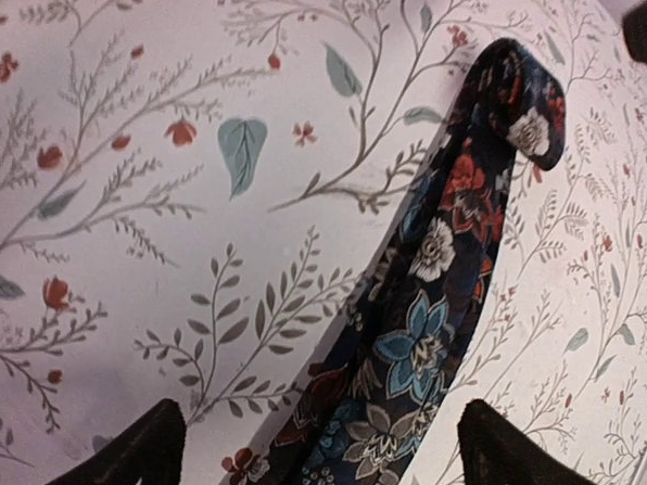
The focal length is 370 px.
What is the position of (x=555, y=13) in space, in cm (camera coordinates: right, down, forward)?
(20.5, -20.0, 23.8)

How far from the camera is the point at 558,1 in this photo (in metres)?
0.25

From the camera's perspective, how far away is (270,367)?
0.13m

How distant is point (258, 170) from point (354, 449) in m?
0.11

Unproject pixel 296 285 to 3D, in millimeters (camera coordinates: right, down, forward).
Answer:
(-10, 16, 135)

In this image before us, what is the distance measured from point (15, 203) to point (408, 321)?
0.513ft

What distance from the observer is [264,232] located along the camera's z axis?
0.14 meters

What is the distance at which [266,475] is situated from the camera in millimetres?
112

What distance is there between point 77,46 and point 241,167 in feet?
0.33

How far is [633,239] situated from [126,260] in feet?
1.03

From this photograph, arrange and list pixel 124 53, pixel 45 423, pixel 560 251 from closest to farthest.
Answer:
pixel 45 423
pixel 124 53
pixel 560 251

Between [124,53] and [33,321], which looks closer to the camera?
[33,321]

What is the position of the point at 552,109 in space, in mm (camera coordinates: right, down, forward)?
(112, -65, 149)

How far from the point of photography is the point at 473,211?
0.15m

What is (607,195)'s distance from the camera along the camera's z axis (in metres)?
0.21

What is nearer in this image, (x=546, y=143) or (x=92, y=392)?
(x=92, y=392)

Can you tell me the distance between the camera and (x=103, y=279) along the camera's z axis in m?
0.12

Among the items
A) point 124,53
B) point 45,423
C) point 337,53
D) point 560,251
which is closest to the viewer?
point 45,423

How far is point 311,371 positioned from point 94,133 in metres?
0.12

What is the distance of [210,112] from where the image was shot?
0.14m

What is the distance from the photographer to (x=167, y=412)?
85 mm

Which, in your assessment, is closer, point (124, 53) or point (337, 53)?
point (124, 53)

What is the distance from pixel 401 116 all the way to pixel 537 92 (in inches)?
2.69
